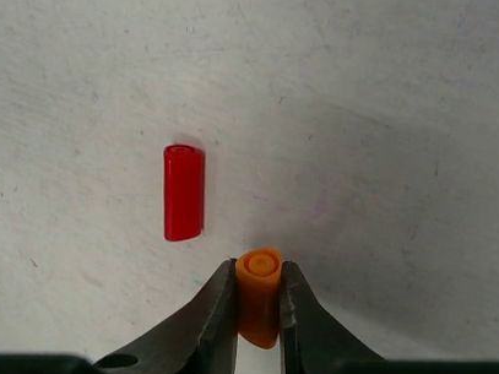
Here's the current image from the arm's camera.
Measured from the camera, the red pen cap at column 184, row 161 is six inches away.
